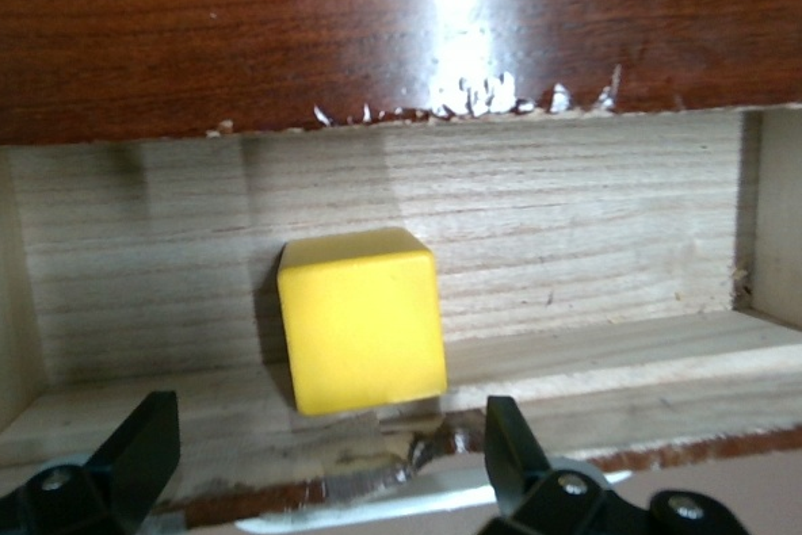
the yellow block at pixel (359, 320) left/right from fingers	7mm right
